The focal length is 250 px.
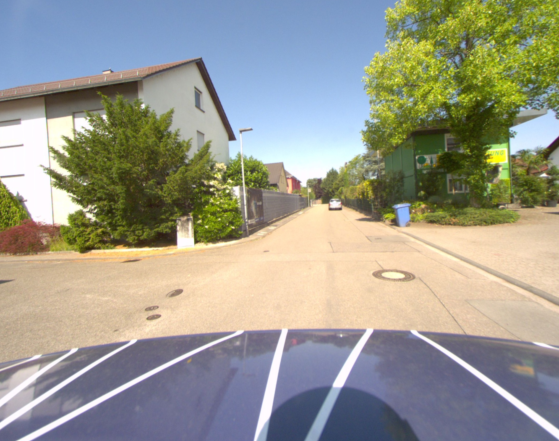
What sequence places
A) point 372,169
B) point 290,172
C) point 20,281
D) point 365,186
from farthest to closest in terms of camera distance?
1. point 372,169
2. point 290,172
3. point 365,186
4. point 20,281

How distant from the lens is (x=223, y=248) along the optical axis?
9.88 metres

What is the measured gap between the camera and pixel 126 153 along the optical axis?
26.2ft

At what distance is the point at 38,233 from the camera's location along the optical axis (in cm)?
1101

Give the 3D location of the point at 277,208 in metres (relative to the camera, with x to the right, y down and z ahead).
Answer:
(-0.15, -0.93, 19.30)

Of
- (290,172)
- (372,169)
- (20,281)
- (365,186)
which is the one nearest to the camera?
(20,281)

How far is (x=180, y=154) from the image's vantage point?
29.6 ft

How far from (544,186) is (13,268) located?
2584cm

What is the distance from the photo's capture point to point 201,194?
10221mm

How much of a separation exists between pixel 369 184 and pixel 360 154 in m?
60.6

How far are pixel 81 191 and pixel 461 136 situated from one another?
617 inches

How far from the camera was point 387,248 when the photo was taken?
7.10 m

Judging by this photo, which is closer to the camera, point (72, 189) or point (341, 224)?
point (72, 189)

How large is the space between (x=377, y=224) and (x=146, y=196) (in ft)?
33.9

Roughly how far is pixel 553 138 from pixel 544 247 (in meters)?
35.3

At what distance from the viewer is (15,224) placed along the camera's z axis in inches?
467

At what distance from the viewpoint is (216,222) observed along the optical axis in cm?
1000

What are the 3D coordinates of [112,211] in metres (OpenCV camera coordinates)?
(-6.07, -0.34, 9.33)

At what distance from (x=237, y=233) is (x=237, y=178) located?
29.7ft

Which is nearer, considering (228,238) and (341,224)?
(228,238)

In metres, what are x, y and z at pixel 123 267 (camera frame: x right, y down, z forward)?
(-4.81, 1.42, 8.02)

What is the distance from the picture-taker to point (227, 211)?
1023cm

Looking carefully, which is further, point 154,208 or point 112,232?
point 154,208
